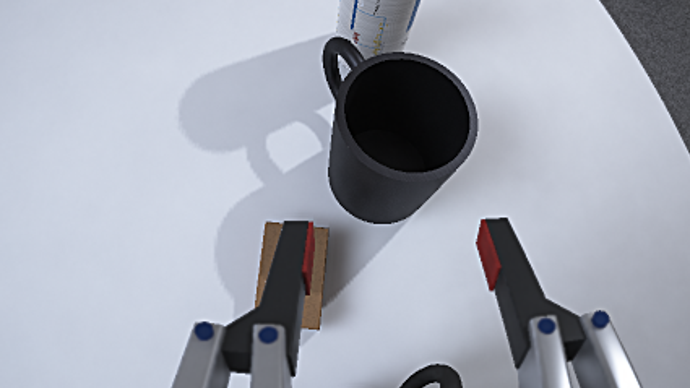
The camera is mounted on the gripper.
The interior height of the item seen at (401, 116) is 0.08 meters.
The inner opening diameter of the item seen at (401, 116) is 0.06 meters.
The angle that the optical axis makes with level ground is 72°.
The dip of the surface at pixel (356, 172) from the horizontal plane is 90°.
